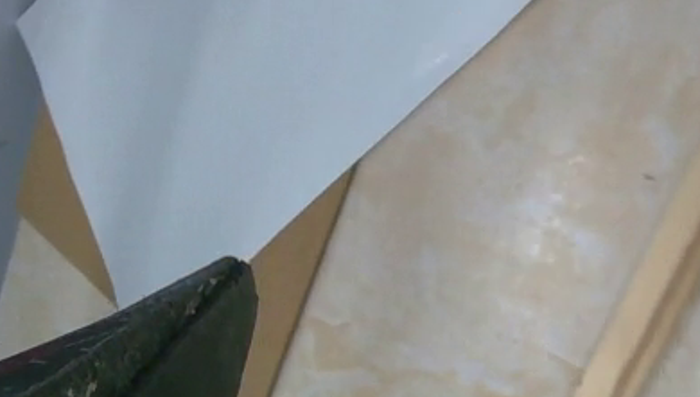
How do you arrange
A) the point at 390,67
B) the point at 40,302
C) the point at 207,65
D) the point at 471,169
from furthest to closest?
the point at 40,302 → the point at 207,65 → the point at 390,67 → the point at 471,169

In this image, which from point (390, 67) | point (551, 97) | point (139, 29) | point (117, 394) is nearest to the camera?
point (117, 394)

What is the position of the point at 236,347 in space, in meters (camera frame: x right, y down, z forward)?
(-0.019, 0.026, 0.146)

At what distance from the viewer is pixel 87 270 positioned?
1.947 feet

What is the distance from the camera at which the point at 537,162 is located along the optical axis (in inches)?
13.93

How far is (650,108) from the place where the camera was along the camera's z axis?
31.7 centimetres

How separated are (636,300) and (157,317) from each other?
253 millimetres

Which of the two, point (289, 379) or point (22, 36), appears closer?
point (289, 379)

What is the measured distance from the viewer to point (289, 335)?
1.500ft

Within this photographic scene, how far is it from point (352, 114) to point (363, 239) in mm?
68

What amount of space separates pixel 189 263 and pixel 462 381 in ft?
0.692

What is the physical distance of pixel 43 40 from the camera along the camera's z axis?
2.098ft

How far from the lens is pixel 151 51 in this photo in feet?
1.808

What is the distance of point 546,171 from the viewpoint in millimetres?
350

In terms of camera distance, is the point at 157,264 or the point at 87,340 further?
the point at 157,264

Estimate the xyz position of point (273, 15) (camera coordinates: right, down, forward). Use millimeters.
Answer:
(-43, -109, 472)

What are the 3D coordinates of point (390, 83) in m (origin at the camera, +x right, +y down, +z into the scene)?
(0.022, -0.061, 0.411)

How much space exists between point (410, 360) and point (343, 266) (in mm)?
65

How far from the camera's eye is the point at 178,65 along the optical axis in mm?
531

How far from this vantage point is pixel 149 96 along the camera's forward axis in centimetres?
54.9

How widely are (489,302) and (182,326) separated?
0.266 metres

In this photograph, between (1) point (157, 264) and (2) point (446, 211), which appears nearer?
(2) point (446, 211)

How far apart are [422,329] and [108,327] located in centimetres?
29.6
